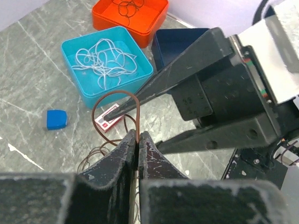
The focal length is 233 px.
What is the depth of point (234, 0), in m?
0.685
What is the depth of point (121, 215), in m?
0.065
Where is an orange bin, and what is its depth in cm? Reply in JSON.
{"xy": [101, 17], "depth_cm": 65.4}
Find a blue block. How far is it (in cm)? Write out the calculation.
Location: (57, 119)
Endpoints: (45, 119), (67, 119)
Span in the image = 67 - 45 = 22 px
True span ≈ 4.6 cm
Depth = focal length * true span / span in the image = 233 * 4.6 / 22 = 48.7 cm
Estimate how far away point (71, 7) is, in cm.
73.5
